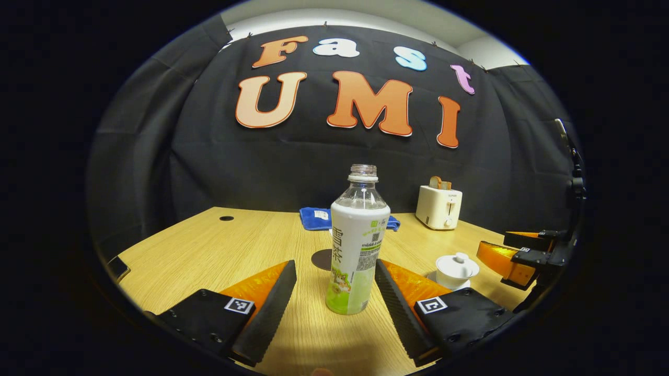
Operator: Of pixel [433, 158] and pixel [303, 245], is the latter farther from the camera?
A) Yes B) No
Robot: B) No
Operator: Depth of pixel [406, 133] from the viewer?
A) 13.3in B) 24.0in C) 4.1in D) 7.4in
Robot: B) 24.0in
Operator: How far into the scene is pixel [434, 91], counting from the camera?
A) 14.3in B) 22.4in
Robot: B) 22.4in
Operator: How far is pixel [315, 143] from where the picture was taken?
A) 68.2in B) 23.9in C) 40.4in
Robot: B) 23.9in
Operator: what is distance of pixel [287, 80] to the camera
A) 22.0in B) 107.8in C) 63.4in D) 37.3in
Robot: A) 22.0in
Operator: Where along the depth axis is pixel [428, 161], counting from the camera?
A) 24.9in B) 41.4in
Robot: A) 24.9in
